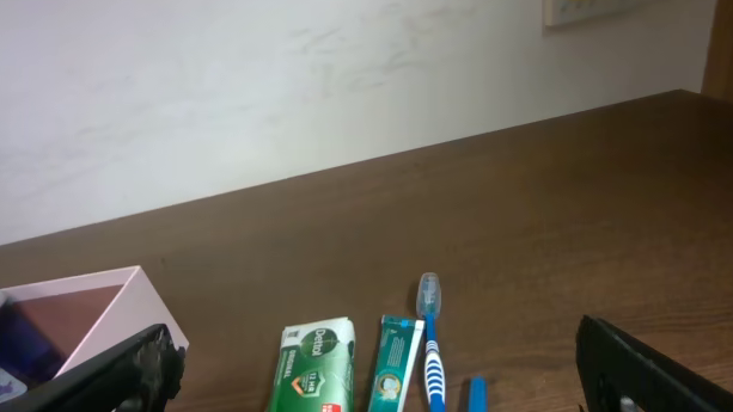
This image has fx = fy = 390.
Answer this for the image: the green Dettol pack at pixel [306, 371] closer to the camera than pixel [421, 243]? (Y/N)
Y.
